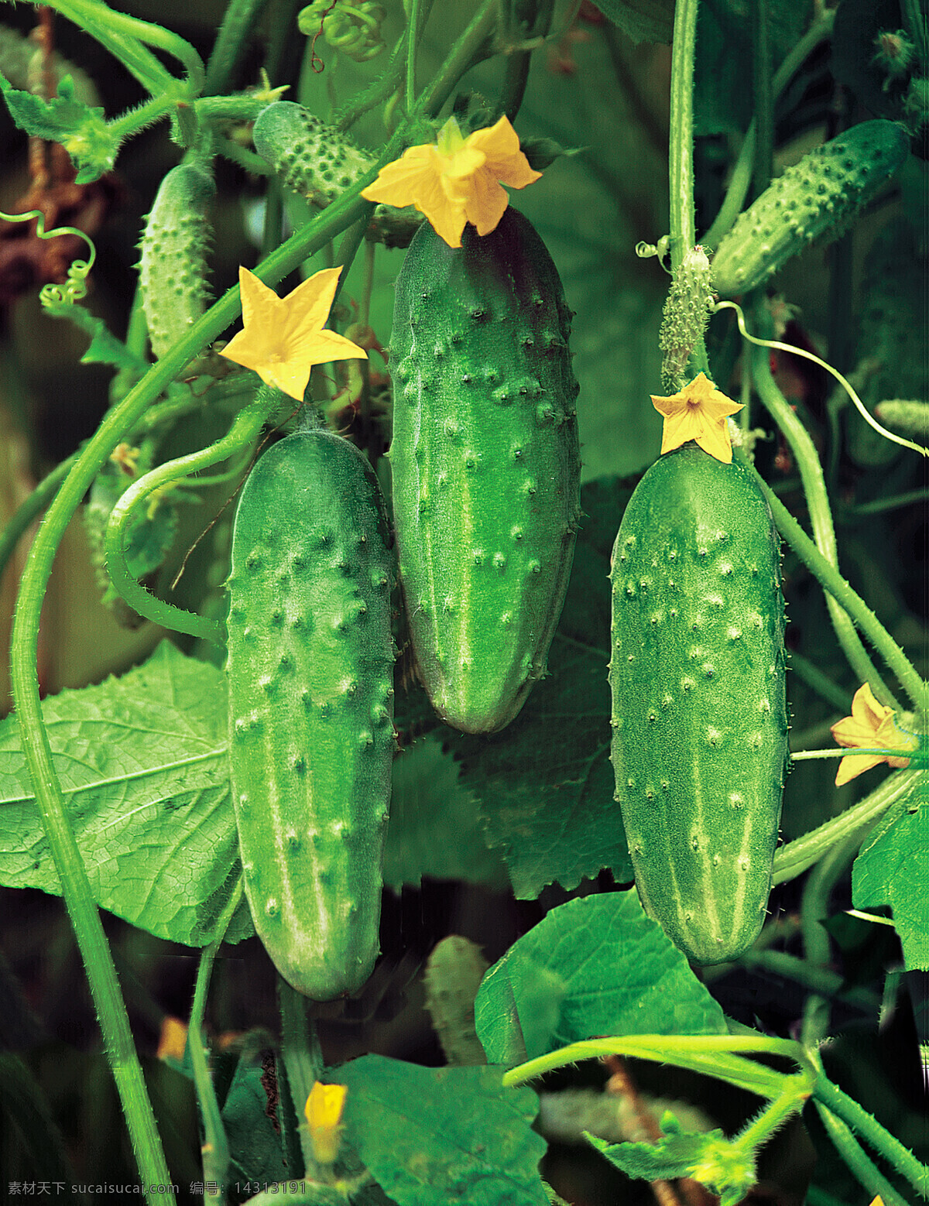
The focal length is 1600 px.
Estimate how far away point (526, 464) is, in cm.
30.8
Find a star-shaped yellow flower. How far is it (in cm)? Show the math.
Pixel: (457, 177)
Endpoints: (368, 199), (527, 160)
Size in the image = sqrt((527 - 368)^2 + (199 - 160)^2) = 164 px
Physical size ≈ 3.2 cm
Depth = focal length * physical size / size in the image = 1600 * 3.2 / 164 = 31.2 cm
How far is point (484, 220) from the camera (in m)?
0.309
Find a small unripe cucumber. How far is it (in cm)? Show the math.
Pixel: (313, 706)
Endpoints: (309, 436), (323, 1000)
Size in the image = sqrt((323 - 309)^2 + (1000 - 436)^2) = 564 px
Physical size ≈ 10.8 cm
Depth = focal length * physical size / size in the image = 1600 * 10.8 / 564 = 30.6 cm
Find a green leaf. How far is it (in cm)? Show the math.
Pixel: (559, 737)
Endpoints: (533, 896), (602, 484)
Size in the image = sqrt((602 - 533)^2 + (896 - 484)^2) = 418 px
Physical size ≈ 9.0 cm
Depth = focal length * physical size / size in the image = 1600 * 9.0 / 418 = 34.4 cm
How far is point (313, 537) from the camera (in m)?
0.309
